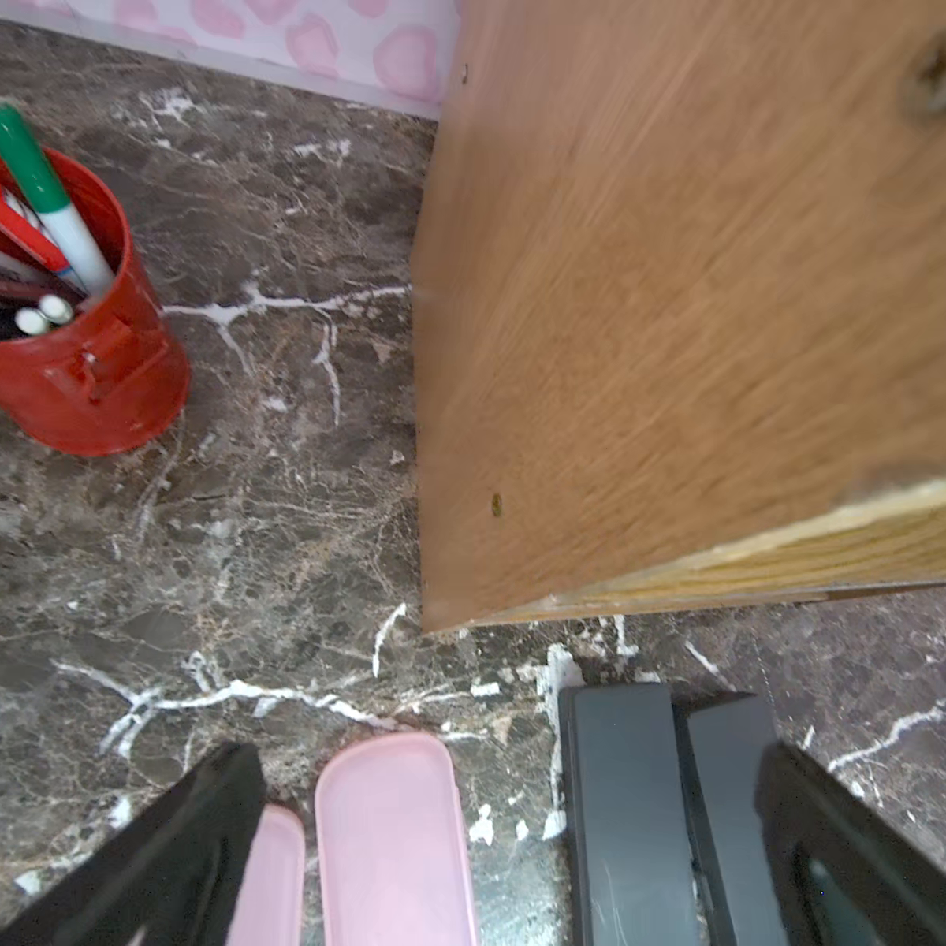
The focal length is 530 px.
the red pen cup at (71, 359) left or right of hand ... left
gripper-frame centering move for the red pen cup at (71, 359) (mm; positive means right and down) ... (-182, -27)
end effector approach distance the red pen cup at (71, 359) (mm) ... 155
